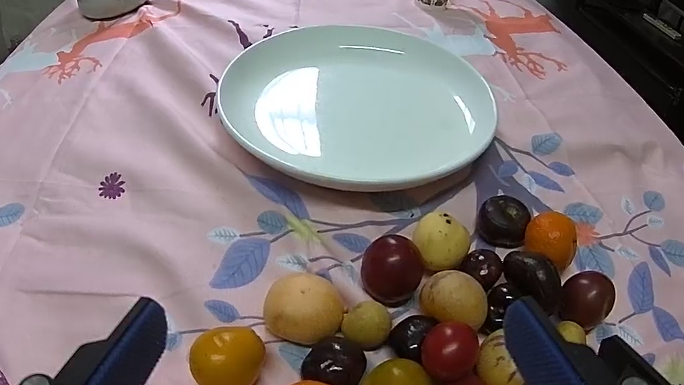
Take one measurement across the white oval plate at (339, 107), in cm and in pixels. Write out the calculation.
True size ≈ 25.2 cm
Edges: (216, 104), (497, 112)
Size in the image = √((497 - 216)² + (112 - 104)²) = 281 px
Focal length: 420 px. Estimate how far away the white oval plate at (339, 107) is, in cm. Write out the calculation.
Distance = focal length · true size / size in the image = 420 · 25.2 / 281 = 37.7 cm
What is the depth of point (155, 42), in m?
0.486
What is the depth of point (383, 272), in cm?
24.1
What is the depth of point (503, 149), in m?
0.364
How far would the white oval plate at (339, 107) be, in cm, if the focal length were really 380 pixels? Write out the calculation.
Distance = focal length · true size / size in the image = 380 · 25.2 / 281 = 34.1 cm
